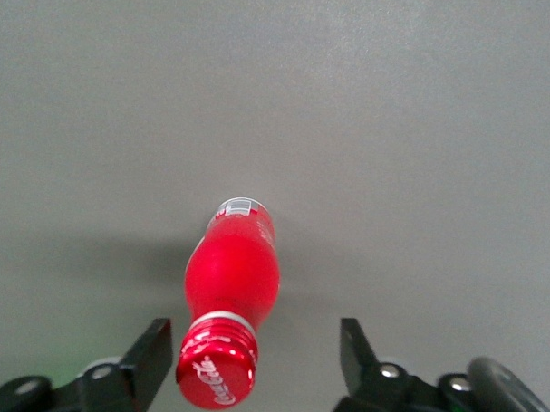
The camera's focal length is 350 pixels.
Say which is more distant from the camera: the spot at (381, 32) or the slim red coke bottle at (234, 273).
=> the spot at (381, 32)
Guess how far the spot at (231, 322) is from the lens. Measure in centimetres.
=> ~12.3 centimetres
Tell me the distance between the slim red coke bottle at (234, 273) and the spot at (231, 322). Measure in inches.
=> ~1.3 inches
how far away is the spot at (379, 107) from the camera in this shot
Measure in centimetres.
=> ~28.0 centimetres
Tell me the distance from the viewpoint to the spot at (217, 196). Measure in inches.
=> ~11.3 inches
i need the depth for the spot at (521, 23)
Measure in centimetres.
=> ~27.4 centimetres
